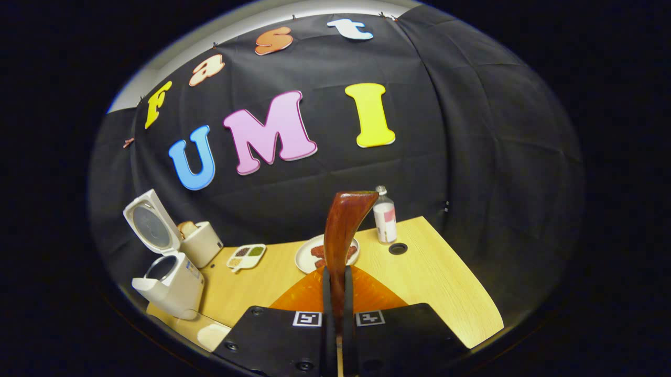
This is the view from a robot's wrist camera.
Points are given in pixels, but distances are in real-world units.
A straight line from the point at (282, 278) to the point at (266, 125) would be 61.1 cm long.
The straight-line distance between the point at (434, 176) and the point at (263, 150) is 73.6 cm.
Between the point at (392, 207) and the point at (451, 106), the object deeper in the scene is the point at (451, 106).
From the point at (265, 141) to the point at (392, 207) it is 52.8 cm.
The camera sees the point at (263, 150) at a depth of 59.9 cm.
